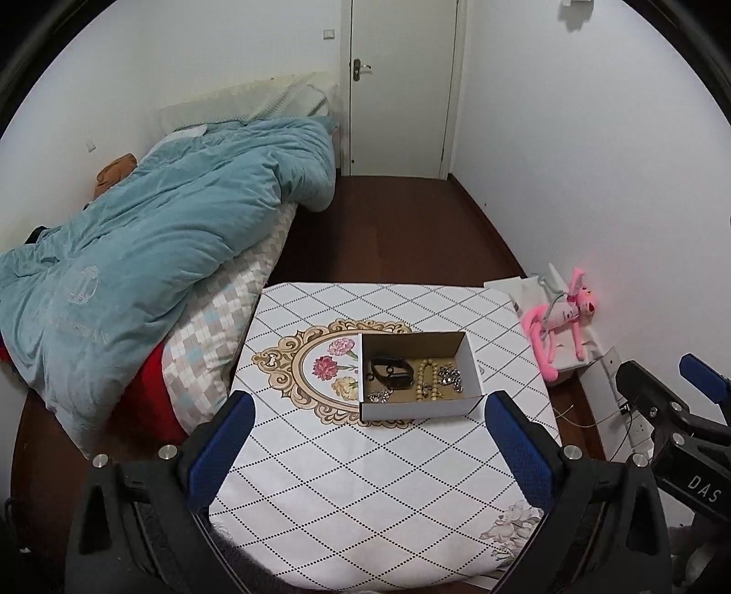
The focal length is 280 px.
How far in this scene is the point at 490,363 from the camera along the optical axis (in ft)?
1.58

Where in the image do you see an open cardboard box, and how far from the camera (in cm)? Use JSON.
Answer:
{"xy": [419, 410], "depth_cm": 38.2}

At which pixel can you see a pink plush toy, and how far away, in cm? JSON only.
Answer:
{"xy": [560, 320], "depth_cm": 81.3}

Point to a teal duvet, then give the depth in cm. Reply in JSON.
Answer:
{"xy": [146, 247], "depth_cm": 40.0}

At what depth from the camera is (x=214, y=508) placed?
0.936ft

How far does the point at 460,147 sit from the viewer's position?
1.87 meters

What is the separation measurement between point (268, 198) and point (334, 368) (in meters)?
0.46

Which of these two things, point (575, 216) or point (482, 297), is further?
point (575, 216)

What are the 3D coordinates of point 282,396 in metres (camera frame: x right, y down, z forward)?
(-0.140, 0.140, 0.427)

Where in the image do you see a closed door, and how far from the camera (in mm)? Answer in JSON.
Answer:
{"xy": [402, 87], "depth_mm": 1618}

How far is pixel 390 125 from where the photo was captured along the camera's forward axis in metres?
1.86

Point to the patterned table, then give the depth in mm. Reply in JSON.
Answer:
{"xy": [357, 485], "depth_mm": 337}

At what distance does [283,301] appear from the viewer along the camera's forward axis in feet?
1.88

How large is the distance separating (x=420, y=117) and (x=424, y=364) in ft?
6.95

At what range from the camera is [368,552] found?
26.8cm

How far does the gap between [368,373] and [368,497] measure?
0.20 metres

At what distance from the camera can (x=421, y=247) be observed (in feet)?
4.87

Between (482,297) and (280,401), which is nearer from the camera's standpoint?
(280,401)

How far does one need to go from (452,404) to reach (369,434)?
130mm

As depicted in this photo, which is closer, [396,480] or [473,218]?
[396,480]

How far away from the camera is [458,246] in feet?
4.96

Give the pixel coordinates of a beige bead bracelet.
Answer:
(427,379)

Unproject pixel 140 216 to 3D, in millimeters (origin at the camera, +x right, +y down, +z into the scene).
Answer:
(-763, -317, 669)
